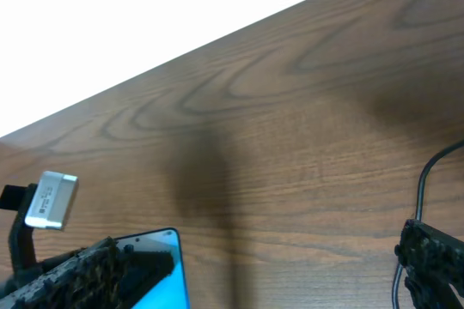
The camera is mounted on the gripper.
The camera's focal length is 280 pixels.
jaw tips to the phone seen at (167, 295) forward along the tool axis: 9.9 centimetres.
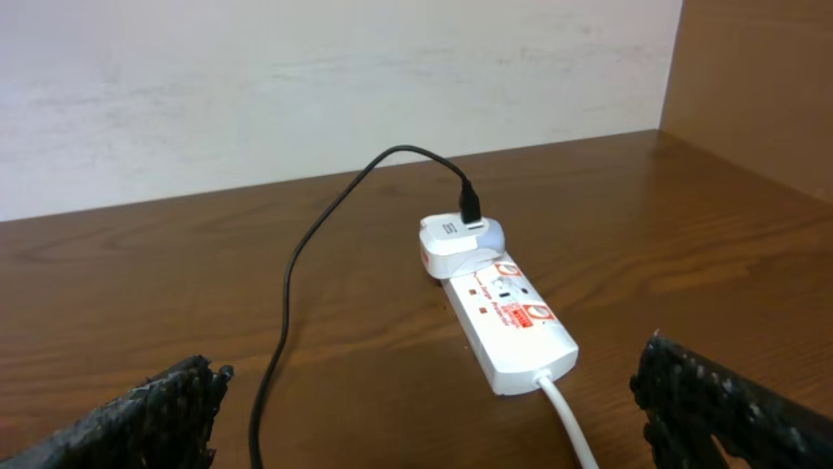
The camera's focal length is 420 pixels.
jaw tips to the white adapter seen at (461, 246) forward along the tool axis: 23.4 centimetres.
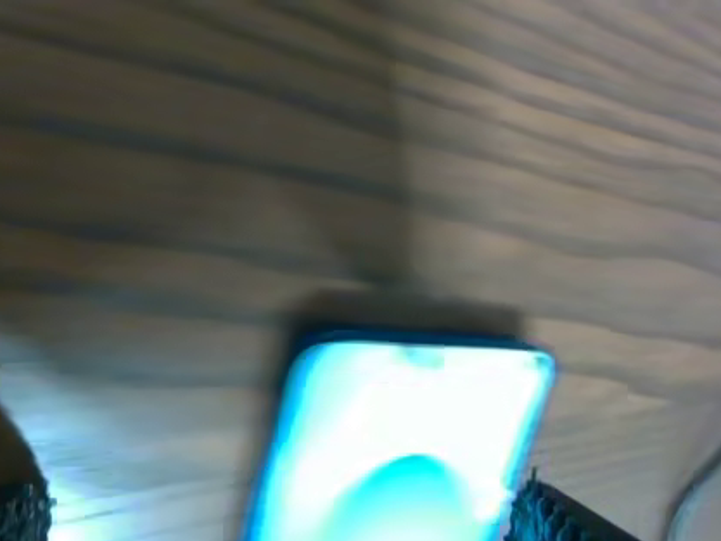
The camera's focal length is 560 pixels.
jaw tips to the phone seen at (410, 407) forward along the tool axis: 2.9 centimetres.
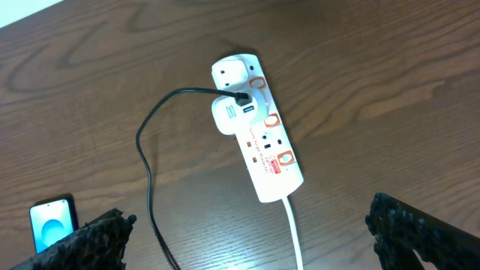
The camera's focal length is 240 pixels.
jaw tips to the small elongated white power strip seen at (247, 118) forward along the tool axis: 20.7 centimetres.
